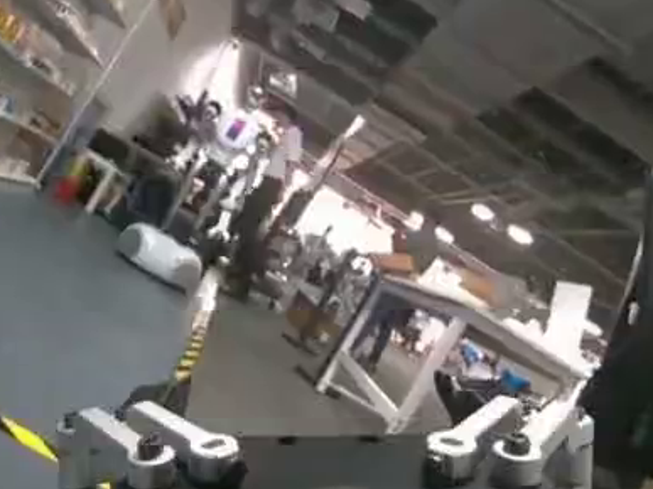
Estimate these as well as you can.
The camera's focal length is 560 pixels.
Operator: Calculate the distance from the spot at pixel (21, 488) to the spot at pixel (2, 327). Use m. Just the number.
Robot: 0.7
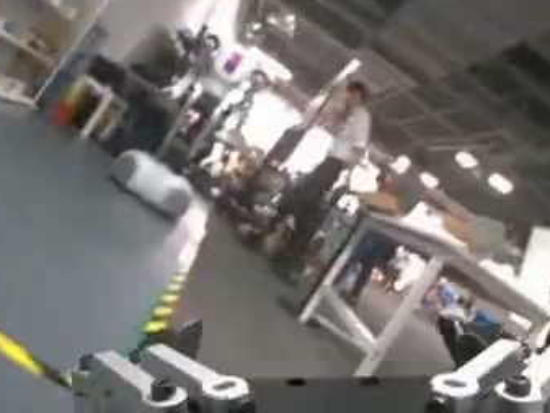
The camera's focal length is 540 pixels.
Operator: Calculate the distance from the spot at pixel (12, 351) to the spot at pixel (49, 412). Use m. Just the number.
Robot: 0.2
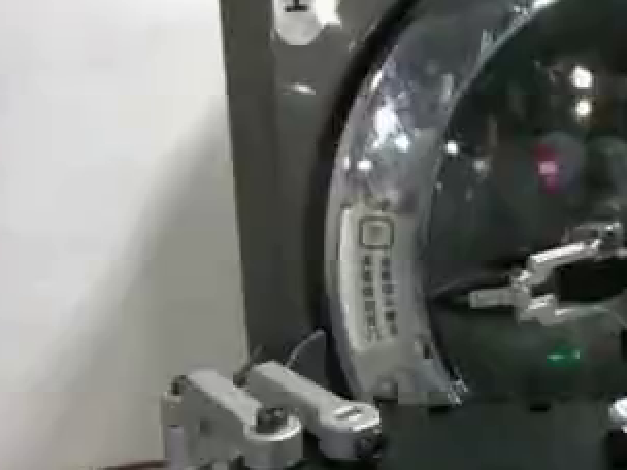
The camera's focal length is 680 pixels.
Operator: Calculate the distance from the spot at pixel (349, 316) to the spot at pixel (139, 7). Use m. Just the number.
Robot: 1.0
